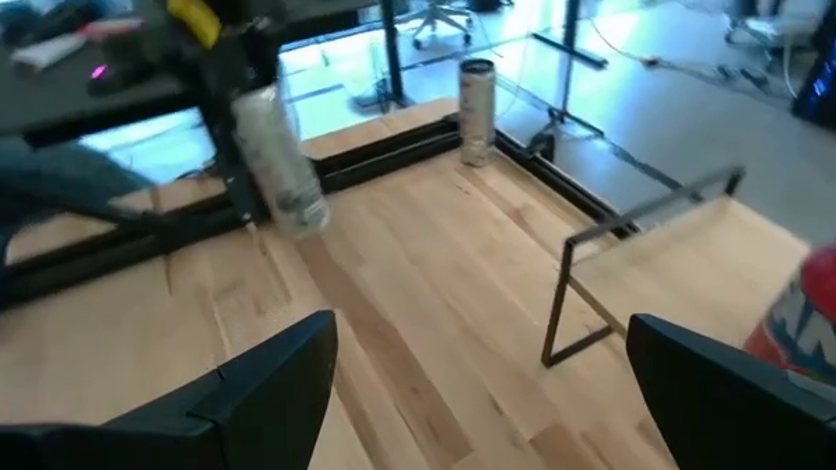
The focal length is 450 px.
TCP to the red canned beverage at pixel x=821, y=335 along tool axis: 3.6 in
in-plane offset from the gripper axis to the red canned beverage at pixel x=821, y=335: right 6.5 in, down 2.2 in
